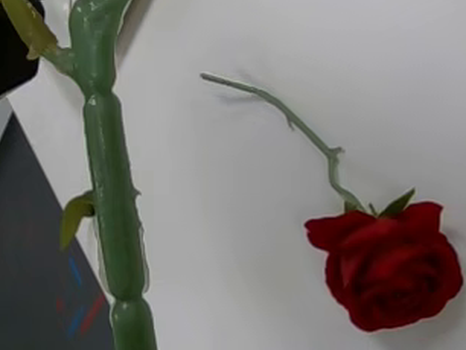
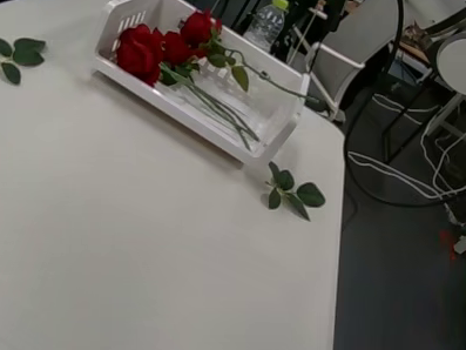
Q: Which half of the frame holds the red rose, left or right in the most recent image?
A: Left.
